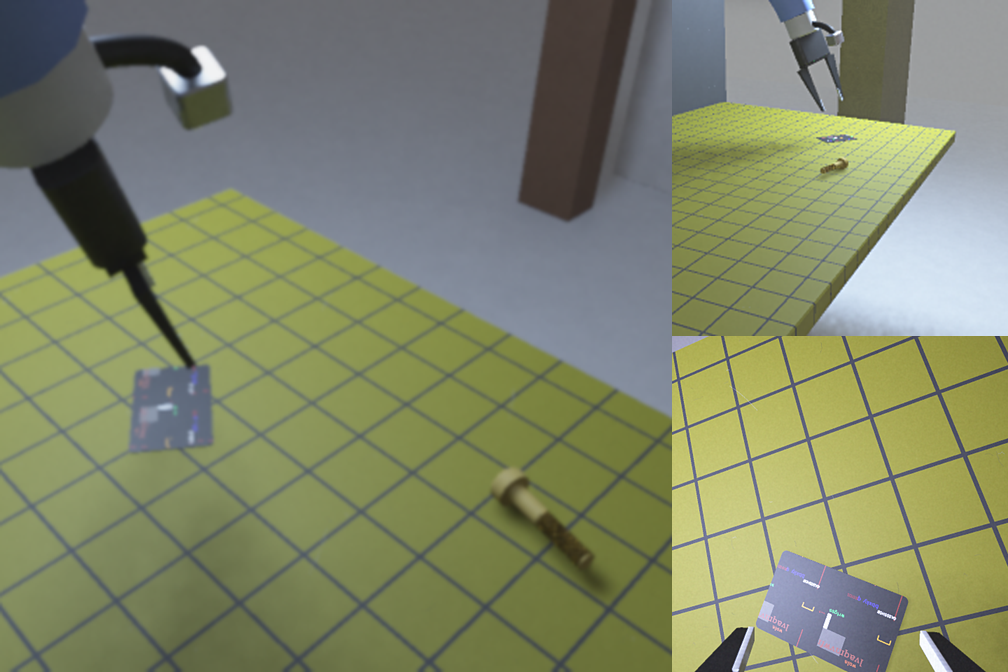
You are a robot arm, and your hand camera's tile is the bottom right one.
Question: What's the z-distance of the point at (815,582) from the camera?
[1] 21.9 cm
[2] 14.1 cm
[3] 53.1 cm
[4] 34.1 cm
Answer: [1] 21.9 cm

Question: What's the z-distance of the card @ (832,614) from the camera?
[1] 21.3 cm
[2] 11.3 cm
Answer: [1] 21.3 cm

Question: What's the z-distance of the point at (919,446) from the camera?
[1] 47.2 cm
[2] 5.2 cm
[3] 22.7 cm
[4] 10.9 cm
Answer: [3] 22.7 cm

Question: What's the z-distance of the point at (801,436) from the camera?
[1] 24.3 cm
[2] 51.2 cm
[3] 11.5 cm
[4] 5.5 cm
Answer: [1] 24.3 cm

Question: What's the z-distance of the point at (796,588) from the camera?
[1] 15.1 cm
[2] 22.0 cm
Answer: [2] 22.0 cm

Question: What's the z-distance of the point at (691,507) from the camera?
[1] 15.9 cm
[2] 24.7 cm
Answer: [2] 24.7 cm

